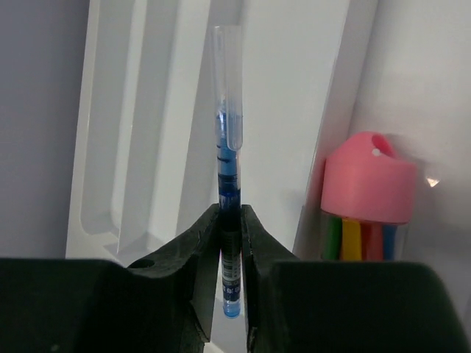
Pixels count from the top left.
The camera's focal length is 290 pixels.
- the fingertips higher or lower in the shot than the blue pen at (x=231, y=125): Lower.
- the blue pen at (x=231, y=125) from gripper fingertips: 5.1 centimeters.
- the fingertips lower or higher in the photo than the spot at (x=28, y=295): Higher.
